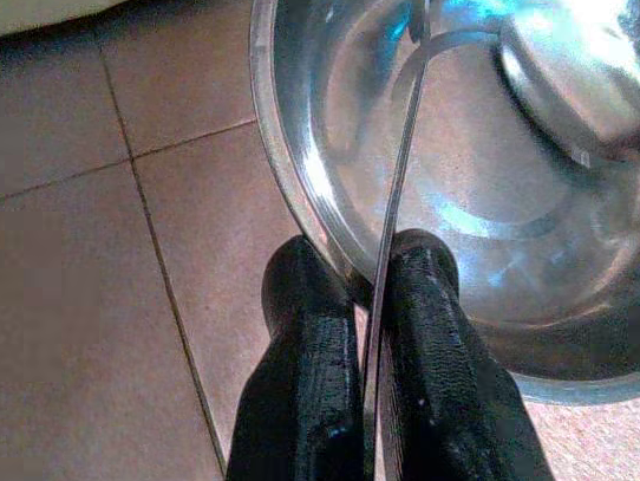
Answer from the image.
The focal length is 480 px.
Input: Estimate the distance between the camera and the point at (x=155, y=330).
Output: 14.7 centimetres
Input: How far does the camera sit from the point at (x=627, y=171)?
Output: 14.3 centimetres
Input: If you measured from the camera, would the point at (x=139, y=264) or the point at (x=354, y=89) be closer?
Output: the point at (x=354, y=89)
